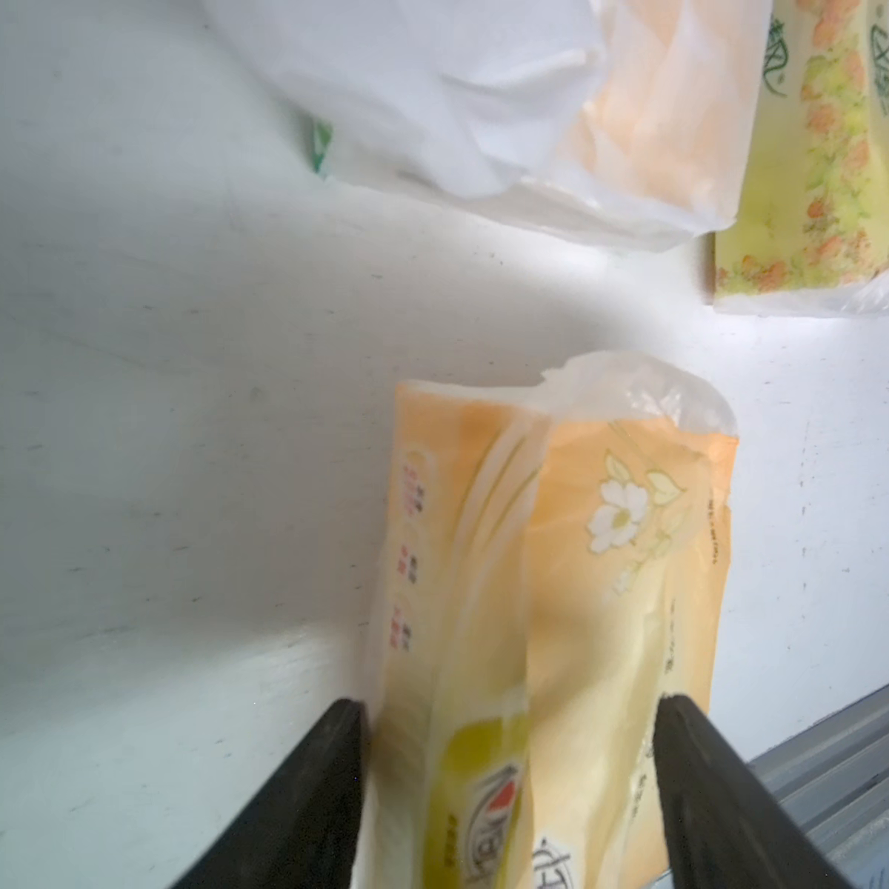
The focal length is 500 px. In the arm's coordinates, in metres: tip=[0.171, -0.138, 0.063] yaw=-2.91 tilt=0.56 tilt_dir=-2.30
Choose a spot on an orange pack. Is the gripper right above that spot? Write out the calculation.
Orange pack: pixel (584, 538)
Where the gripper would land: (517, 720)
Error right in the image ≈ 0.013 m
Error up in the image ≈ 0.033 m
Image right, in the arm's axes = (cos(yaw), sin(yaw)) = (cos(-2.91), sin(-2.91)) = (-0.973, -0.230)
Image up, in the arm's axes = (-sin(yaw), cos(yaw)) = (0.230, -0.973)
Move = error right × image right + error up × image up = 0.013 × (-0.973, -0.230) + 0.033 × (0.230, -0.973) = (-0.005, -0.035) m
Target = tip + move = (0.171, -0.138) + (-0.005, -0.035) = (0.166, -0.173) m
Length of the move = √((-0.005)² + (-0.035)²) = 0.035 m
Lined up (within 0.02 m)? 0.035 ≥ 0.02, so no
